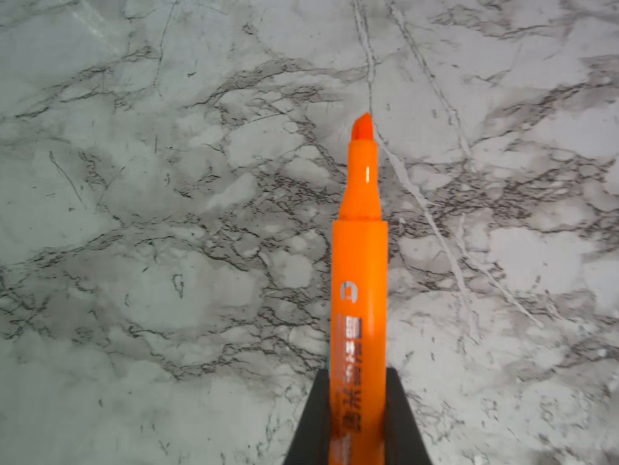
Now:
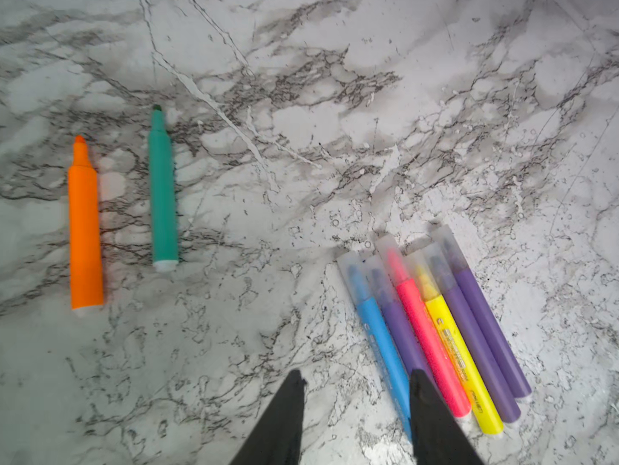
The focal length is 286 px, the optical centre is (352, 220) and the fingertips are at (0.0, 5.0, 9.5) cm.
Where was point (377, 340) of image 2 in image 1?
out of view
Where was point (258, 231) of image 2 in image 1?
[443, 387]
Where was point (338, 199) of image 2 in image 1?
[558, 382]
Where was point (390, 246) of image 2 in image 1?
out of view
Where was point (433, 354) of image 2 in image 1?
out of view
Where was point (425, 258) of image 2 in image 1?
out of view
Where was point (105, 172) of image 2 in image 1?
[295, 253]
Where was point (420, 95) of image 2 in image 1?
out of view
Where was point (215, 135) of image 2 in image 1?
[416, 242]
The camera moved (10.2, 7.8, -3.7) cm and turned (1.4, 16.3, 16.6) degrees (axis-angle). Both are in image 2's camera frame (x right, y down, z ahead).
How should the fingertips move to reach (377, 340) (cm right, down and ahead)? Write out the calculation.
In image 1: out of view, so can't triangulate
Depth by eye: about 20.2 cm
Right of the camera: about 1.7 cm
Down from the camera: about 8.0 cm
From the fingertips = (right, down, depth) - fingertips = (1.7, 8.0, 20.2) - (0.0, 5.0, 9.5) = (1.7, 3.0, 10.7) cm
Between the fingers? no
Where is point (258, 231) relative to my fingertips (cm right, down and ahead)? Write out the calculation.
In image 1: (443, 387)
Lens distortion: small
Corrected for the turn = (443, 387) rotated by (-1.4, -16.3, -16.6) degrees = (402, 365)
Disparity in x = 402 - 258 = 144 px
Pixels from centre = 402 - 352 = 50 px
Depth = (focal length * move right - pixels from centre * move ahead) / disparity = (286 * 10.2 - 50 * (-3.7)) / 144 = (2917.2 - (-185)) / 144 = 3102.2 / 144 = 21.5 cm
Right of the camera = (x - centre x) * depth / focal length = (258 - 352) * 21.5 / 286 = -7.1 cm
Down from the camera = (y - centre y) * depth / focal length = (231 - 220) * 21.5 / 286 = 0.8 cm
From the fingertips = (right, down, depth) - fingertips = (-7.1, 0.8, 21.5) - (0.0, 5.0, 9.5) = (-7.1, -4.2, 12.0) cm
Between the fingers? no
